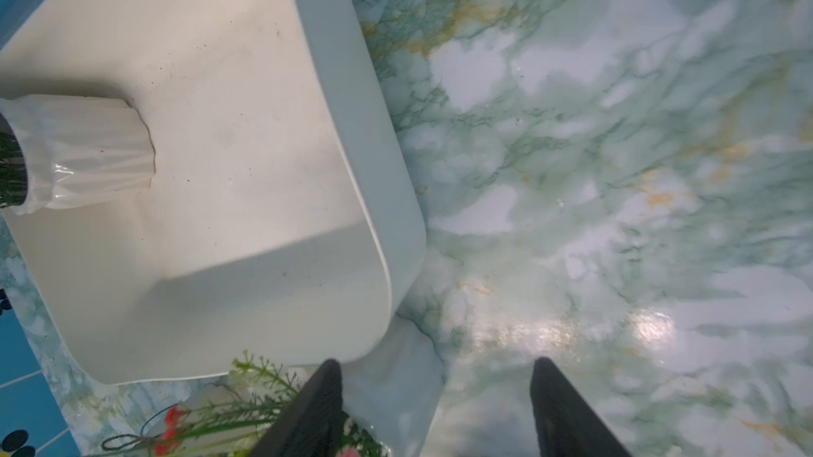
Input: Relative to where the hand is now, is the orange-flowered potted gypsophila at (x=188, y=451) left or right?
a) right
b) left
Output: b
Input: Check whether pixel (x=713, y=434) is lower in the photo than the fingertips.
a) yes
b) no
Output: a
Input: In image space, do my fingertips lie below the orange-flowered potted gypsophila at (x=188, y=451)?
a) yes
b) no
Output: b
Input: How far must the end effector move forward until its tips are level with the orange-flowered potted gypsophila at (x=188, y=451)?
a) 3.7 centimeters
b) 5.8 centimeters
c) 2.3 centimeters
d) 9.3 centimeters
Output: c
